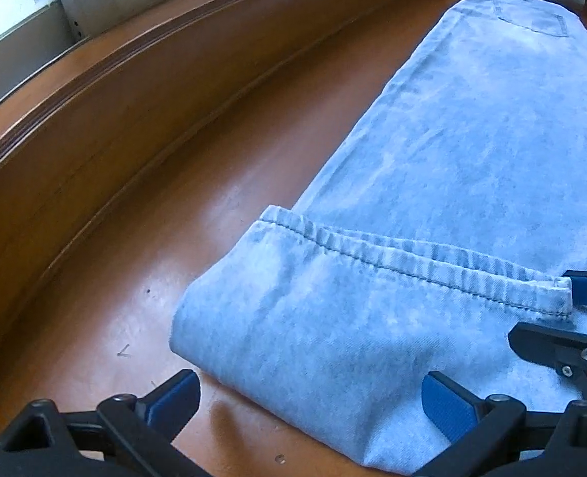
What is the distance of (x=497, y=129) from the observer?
0.25 m

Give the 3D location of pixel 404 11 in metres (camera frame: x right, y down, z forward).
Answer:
(0.147, -0.325, 0.450)

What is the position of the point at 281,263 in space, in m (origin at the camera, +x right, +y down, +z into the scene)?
(-0.005, 0.011, 0.168)

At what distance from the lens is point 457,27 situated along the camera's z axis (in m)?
0.38

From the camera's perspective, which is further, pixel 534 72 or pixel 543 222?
pixel 534 72

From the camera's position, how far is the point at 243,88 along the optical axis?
31.5 centimetres

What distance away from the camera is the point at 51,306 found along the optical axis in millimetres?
199

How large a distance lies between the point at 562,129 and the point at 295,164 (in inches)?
8.65

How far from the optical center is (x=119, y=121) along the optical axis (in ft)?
0.74

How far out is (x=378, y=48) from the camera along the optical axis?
0.36 m

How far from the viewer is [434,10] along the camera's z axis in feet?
1.50

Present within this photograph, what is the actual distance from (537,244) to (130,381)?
22.8 cm

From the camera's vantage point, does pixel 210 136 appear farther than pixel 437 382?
Yes

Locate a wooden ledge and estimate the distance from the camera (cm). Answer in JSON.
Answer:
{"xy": [199, 218], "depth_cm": 22.7}

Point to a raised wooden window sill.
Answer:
[98,107]

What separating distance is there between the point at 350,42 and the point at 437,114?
17.4 cm

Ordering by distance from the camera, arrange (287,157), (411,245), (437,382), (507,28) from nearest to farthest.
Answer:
(437,382) < (411,245) < (287,157) < (507,28)

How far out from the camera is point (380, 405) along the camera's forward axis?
13.7cm

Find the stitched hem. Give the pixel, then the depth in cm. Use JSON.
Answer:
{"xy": [403, 254], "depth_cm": 17.1}

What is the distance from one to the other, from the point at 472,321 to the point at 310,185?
0.406 feet
